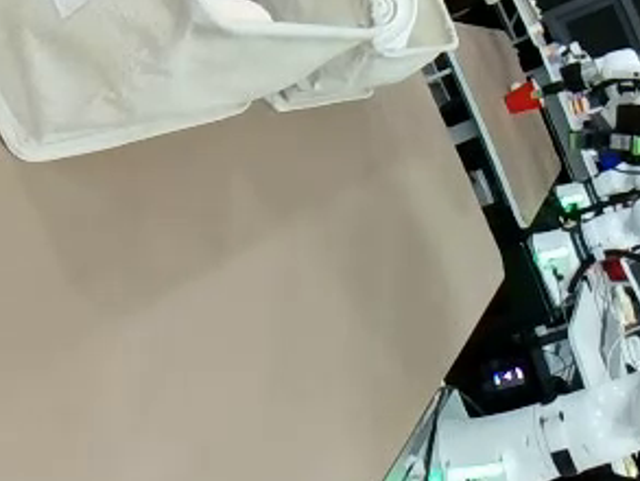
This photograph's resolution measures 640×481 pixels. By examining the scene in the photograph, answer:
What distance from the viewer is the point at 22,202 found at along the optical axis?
390 millimetres

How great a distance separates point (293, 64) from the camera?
50.2 cm

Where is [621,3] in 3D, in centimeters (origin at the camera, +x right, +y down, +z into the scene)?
(164.4, -133.1, 403.4)

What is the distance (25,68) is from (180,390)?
19.8 centimetres

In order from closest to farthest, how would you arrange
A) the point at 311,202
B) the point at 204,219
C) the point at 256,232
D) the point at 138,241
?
the point at 138,241
the point at 204,219
the point at 256,232
the point at 311,202

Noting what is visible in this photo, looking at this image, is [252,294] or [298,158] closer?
[252,294]

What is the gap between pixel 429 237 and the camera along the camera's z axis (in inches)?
36.84

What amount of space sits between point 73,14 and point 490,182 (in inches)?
67.43

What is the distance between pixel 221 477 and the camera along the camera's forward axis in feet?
1.45

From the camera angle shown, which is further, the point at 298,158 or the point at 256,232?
the point at 298,158

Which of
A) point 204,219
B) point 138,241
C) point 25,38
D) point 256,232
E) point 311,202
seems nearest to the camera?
point 25,38

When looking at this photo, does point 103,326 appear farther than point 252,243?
No

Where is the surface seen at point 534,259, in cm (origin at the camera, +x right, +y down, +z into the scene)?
(54.5, 4.2, 197.3)

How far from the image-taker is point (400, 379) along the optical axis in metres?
0.71

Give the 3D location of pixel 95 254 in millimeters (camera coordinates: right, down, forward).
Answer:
(-123, 7, 423)

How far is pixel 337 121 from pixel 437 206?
0.26 meters

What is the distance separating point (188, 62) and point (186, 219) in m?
0.15

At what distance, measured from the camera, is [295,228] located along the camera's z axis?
644 mm

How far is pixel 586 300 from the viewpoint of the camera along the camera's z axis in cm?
227.8

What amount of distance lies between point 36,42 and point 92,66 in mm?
36

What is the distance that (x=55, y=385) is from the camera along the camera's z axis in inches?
14.27

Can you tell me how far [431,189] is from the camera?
40.15 inches

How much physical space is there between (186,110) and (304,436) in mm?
235
